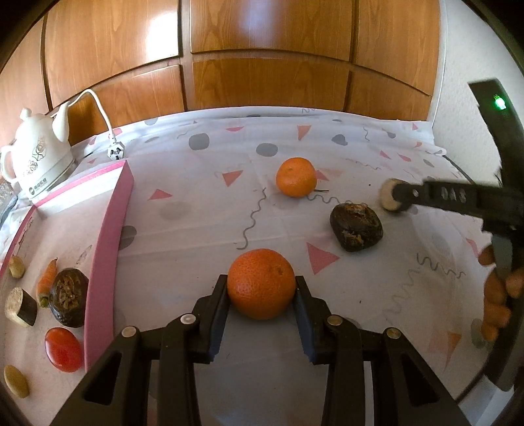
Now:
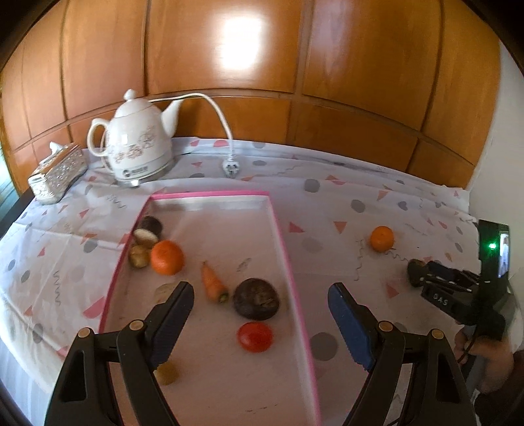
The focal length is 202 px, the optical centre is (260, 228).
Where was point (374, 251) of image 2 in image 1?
[288, 198]
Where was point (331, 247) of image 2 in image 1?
[206, 206]
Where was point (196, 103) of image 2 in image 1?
[89, 101]
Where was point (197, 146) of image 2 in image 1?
[95, 144]
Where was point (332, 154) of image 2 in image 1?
[241, 107]
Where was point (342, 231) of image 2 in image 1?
[232, 182]
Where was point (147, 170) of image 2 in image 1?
[47, 181]
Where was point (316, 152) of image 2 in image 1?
[220, 110]
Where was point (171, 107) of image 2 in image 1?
[59, 113]
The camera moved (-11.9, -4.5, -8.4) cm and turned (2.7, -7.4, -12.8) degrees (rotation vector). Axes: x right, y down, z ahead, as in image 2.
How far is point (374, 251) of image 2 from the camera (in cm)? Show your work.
In image 1: (288, 198)
Lens distortion: too large to triangulate
Depth by eye ≈ 26.8 cm
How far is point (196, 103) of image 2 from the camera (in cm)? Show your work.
In image 1: (89, 101)
Lens distortion: too large to triangulate
Depth by eye ≈ 39.2 cm
